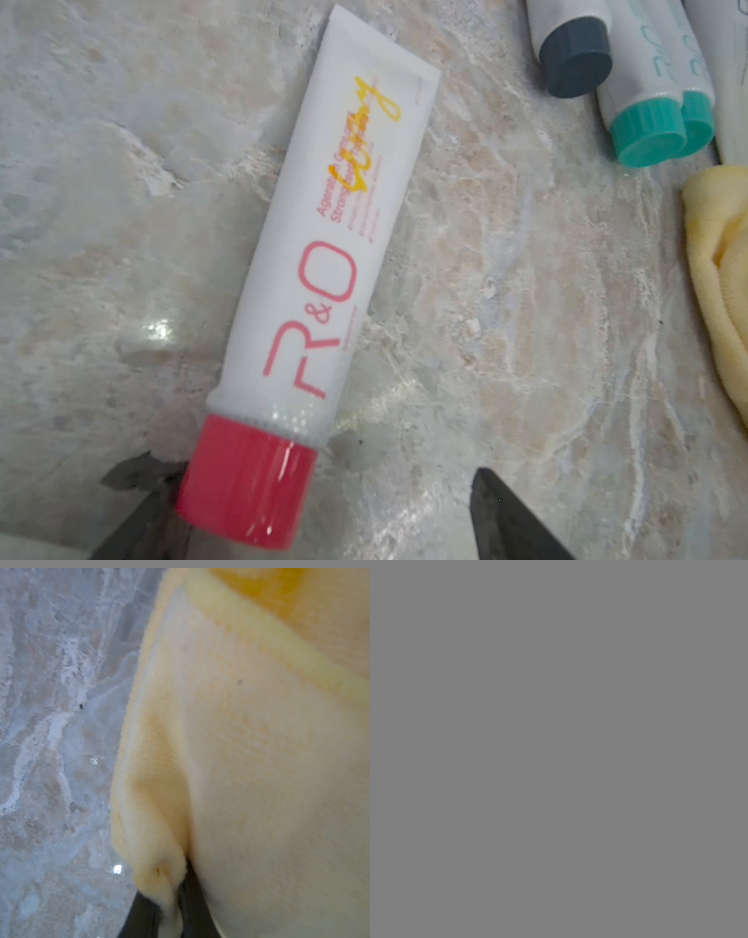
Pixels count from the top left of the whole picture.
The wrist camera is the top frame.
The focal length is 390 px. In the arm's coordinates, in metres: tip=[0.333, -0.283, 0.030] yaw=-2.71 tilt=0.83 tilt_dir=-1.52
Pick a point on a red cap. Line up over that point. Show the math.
Red cap: at (246, 481)
Where the gripper would land: (312, 465)
Offset right in the picture ≈ -0.022 m
Offset up in the picture ≈ 0.002 m
Picture right, in the arm's axes = (cos(yaw), sin(yaw)) = (cos(-2.71), sin(-2.71)) = (-0.908, -0.418)
Picture up, in the arm's axes = (-sin(yaw), cos(yaw)) = (0.418, -0.908)
Move = offset right × picture right + offset up × picture up = -0.022 × (-0.908, -0.418) + 0.002 × (0.418, -0.908) = (0.021, 0.007) m
Target = tip + move = (0.333, -0.283) + (0.021, 0.007) = (0.354, -0.276) m
Length of the move = √(0.021² + 0.007²) = 0.022 m
Already lined up (within 0.02 m)? 0.022 ≥ 0.02, so no
